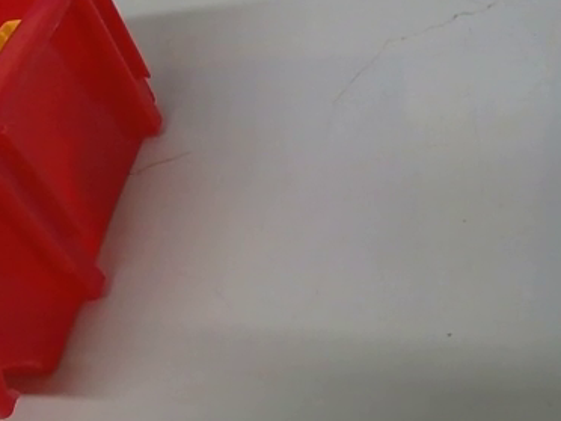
The additional distance from the camera to the spot at [228, 180], beyond the spot at [3, 145], is 7.4 centimeters.
Looking at the spot at [44, 116] and the spot at [231, 201], what sits nearer the lens is the spot at [44, 116].
The spot at [130, 279] appears at a camera distance of 22.8 centimeters.
